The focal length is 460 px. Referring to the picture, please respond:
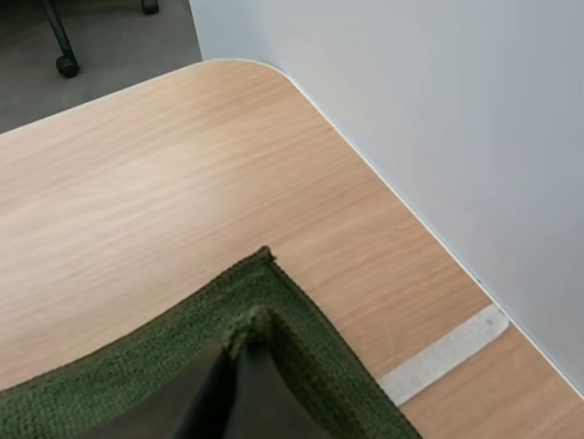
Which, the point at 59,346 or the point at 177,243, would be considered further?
the point at 177,243

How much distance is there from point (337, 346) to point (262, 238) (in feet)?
0.199

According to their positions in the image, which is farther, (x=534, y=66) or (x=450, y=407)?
(x=450, y=407)

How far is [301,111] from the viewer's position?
10.19 inches

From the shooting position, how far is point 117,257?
206 mm

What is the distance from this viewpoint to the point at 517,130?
0.143m

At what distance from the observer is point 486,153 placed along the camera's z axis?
160 millimetres

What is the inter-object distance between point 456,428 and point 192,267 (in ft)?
0.401

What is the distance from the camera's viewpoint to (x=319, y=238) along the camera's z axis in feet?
0.687

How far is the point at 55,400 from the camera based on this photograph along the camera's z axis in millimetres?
165

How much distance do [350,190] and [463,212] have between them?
58 millimetres

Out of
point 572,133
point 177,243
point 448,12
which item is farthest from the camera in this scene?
point 177,243

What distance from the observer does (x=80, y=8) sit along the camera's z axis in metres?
1.696

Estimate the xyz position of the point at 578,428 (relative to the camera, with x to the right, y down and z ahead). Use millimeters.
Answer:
(102, 74, 160)

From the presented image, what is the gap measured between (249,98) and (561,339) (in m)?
0.195

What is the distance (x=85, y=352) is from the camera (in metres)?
0.181

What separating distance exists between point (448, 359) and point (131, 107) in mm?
212

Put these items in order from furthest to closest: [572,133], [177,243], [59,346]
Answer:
1. [177,243]
2. [59,346]
3. [572,133]

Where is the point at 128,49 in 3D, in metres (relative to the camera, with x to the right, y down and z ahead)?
(-0.542, -0.561, 1.541)

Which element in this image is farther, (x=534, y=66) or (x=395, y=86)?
(x=395, y=86)

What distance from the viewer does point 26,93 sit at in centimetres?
142.8

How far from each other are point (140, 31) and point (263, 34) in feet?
4.935

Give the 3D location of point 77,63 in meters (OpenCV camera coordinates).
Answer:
(-0.677, -0.489, 1.461)
